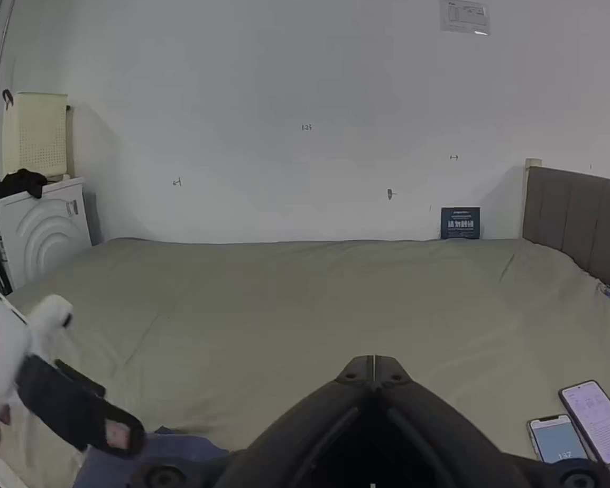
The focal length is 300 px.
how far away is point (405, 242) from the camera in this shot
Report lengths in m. Around 1.104 m.
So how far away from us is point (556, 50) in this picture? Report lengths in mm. Around 813 mm.
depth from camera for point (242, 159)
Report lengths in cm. Around 125.9 cm.
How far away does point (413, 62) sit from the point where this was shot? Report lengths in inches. Around 39.4 in.
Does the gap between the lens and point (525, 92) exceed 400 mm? Yes.
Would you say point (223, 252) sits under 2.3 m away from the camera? Yes.
